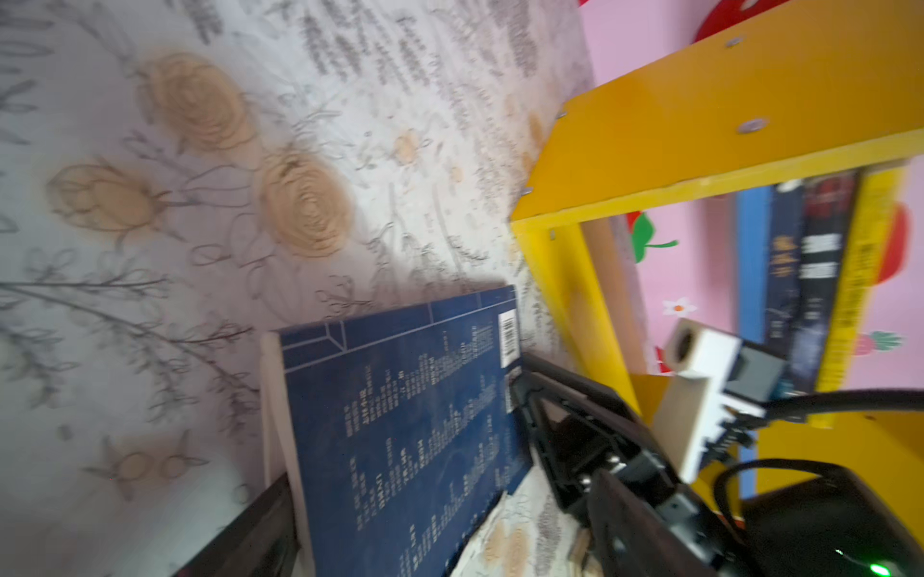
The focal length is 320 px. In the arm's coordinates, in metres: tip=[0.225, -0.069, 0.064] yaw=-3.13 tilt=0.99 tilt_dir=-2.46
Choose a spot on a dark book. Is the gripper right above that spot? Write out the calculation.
Dark book: pixel (829, 193)
Going straight down, the gripper lands at: (385, 465)
Offset right in the picture ~ 0.153 m
Offset up in the picture ~ 0.104 m
Picture right, in the arm's axes = (cos(yaw), sin(yaw)) = (cos(-3.13), sin(-3.13)) = (-1.000, -0.012)
Picture up, in the arm's axes = (-sin(yaw), cos(yaw)) = (0.012, -1.000)
Move = offset right * picture right + offset up * picture up = 0.153 * (-1.000, -0.012) + 0.104 * (0.012, -1.000) = (-0.152, -0.106) m
New position = tip + move = (0.225, -0.069) + (-0.152, -0.106) = (0.073, -0.175) m
Length of the move = sqrt((-0.152)**2 + (-0.106)**2) = 0.185 m
Lined up (within 0.02 m)? 0.185 >= 0.02, so no
